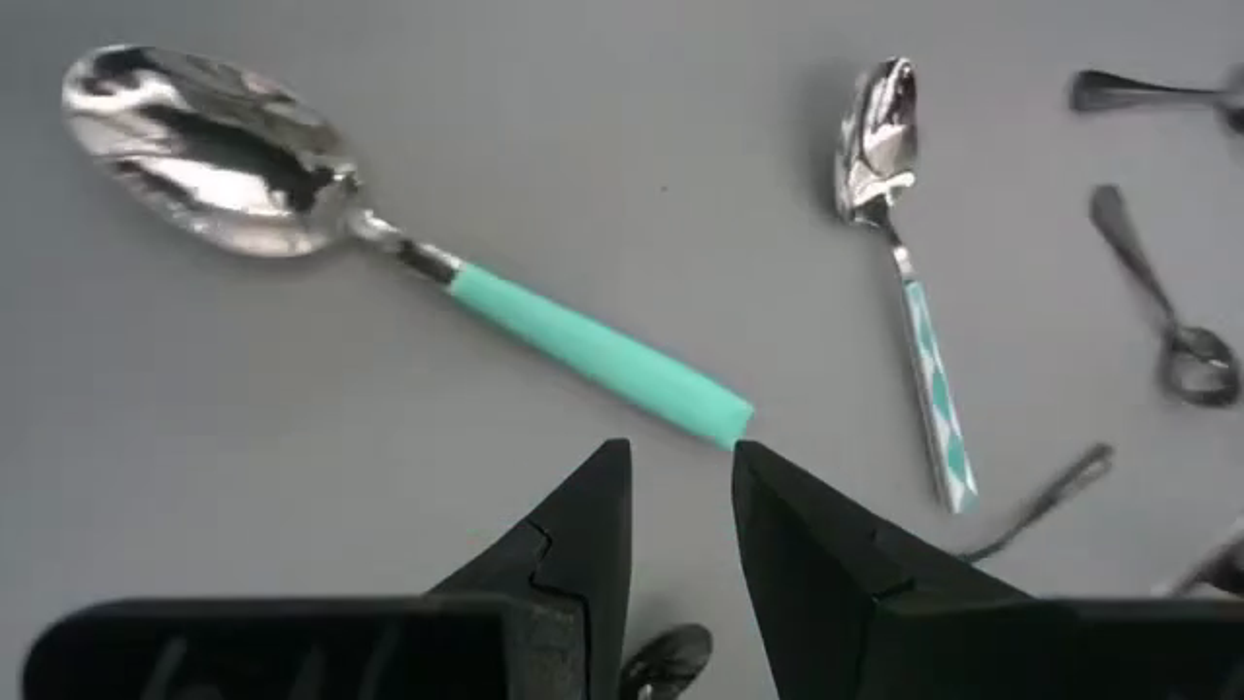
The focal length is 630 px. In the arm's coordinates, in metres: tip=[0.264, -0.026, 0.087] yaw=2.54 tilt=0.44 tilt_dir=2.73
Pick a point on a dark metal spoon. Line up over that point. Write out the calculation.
Dark metal spoon: pixel (1198, 366)
Going straight down, the gripper lands at: (542, 353)
Offset right in the image ~ 0.365 m
Offset up in the image ~ -0.049 m
Image right, in the arm's axes = (cos(yaw), sin(yaw)) = (cos(2.54), sin(2.54)) = (-0.824, 0.566)
Image up, in the arm's axes = (-sin(yaw), cos(yaw)) = (-0.566, -0.824)
Move = offset right * image right + offset up * image up = 0.365 * (-0.824, 0.566) + (-0.049) * (-0.566, -0.824) = (-0.273, 0.247) m
Target = tip + move = (0.264, -0.026) + (-0.273, 0.247) = (-0.009, 0.221) m
Length of the move = sqrt((-0.273)**2 + 0.247**2) = 0.368 m
Already lined up (within 0.02 m)? 0.368 >= 0.02, so no
